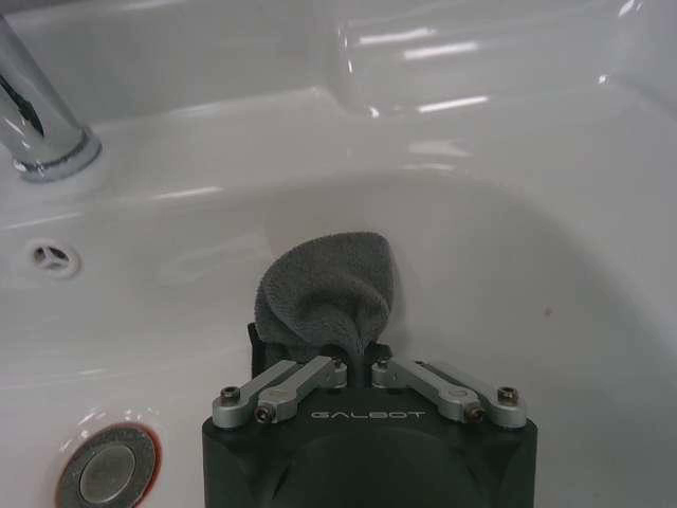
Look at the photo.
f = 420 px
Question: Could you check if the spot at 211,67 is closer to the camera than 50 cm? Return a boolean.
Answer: True

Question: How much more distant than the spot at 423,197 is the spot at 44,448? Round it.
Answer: 6 cm

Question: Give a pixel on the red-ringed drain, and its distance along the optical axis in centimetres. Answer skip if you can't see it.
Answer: 109,466, 27 cm

